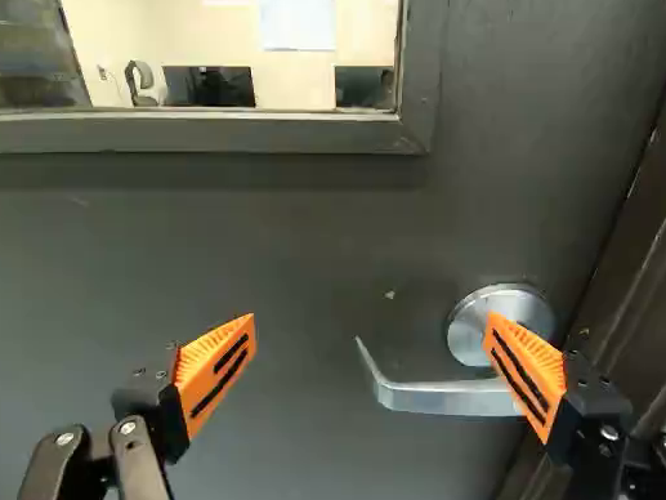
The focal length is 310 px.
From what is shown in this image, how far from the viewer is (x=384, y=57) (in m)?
0.180

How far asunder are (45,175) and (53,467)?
21.7cm

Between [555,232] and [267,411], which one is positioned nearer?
[555,232]

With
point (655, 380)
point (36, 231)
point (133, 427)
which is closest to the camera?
point (133, 427)

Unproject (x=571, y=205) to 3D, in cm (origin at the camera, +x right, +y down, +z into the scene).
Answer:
(16.8, -3.1, 19.9)

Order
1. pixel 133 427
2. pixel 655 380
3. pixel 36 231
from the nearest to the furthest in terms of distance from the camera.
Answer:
1. pixel 133 427
2. pixel 655 380
3. pixel 36 231

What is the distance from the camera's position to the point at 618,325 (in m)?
0.199

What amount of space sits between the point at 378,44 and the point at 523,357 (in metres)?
0.186

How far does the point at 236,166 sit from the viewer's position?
21.6 cm

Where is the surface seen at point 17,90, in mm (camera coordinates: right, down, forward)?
(-205, -104, 212)

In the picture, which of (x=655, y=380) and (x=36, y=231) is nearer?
(x=655, y=380)

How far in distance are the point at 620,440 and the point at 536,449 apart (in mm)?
273

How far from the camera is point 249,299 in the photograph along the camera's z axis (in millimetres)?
265

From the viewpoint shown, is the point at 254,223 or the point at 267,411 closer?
the point at 254,223

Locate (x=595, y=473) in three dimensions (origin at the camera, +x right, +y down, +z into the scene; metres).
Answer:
(0.078, 0.067, 0.082)

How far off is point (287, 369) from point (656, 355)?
0.934 ft

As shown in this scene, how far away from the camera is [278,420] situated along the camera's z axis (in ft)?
1.110

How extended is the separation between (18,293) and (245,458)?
285 millimetres

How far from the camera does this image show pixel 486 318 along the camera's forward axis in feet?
0.779

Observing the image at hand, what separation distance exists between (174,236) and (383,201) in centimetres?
16.0

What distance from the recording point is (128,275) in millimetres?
267

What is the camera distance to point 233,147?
0.202m

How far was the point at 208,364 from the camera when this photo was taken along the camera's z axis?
13.9 centimetres
